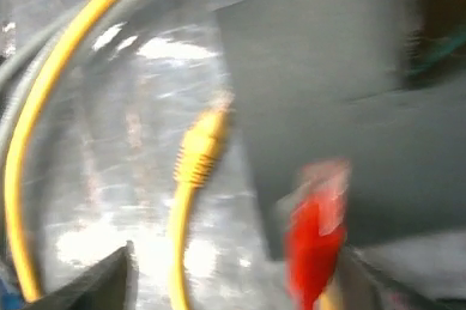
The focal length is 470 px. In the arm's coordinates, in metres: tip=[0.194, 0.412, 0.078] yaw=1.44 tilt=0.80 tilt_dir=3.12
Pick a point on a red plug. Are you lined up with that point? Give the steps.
Red plug: at (320, 220)
Where the gripper would land if it went straight down: (250, 231)
Offset right in the image ≈ 0.028 m
Offset up in the image ≈ 0.012 m
Image right, in the arm's axes = (cos(yaw), sin(yaw)) = (cos(1.44), sin(1.44)) = (0.130, 0.991)
Image up, in the arm's axes = (-sin(yaw), cos(yaw)) = (-0.991, 0.130)
Move = offset right * image right + offset up * image up = 0.028 * (0.130, 0.991) + 0.012 * (-0.991, 0.130) = (-0.008, 0.029) m
Target = tip + move = (0.194, 0.412) + (-0.008, 0.029) = (0.186, 0.441) m
Length of the move = sqrt((-0.008)^2 + 0.029^2) = 0.030 m
Lined up (within 0.02 m)? 0.030 >= 0.02, so no
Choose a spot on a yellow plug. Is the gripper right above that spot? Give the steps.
Yellow plug: at (200, 140)
Where the gripper would land if it went straight down: (250, 231)
Offset right in the image ≈ -0.021 m
Offset up in the image ≈ 0.041 m
Image right, in the arm's axes = (cos(yaw), sin(yaw)) = (cos(1.44), sin(1.44)) = (0.130, 0.991)
Image up, in the arm's axes = (-sin(yaw), cos(yaw)) = (-0.991, 0.130)
Move = offset right * image right + offset up * image up = -0.021 * (0.130, 0.991) + 0.041 * (-0.991, 0.130) = (-0.043, -0.015) m
Target = tip + move = (0.194, 0.412) + (-0.043, -0.015) = (0.151, 0.397) m
Length of the move = sqrt((-0.043)^2 + (-0.015)^2) = 0.046 m
Lined up (within 0.02 m)? 0.046 >= 0.02, so no
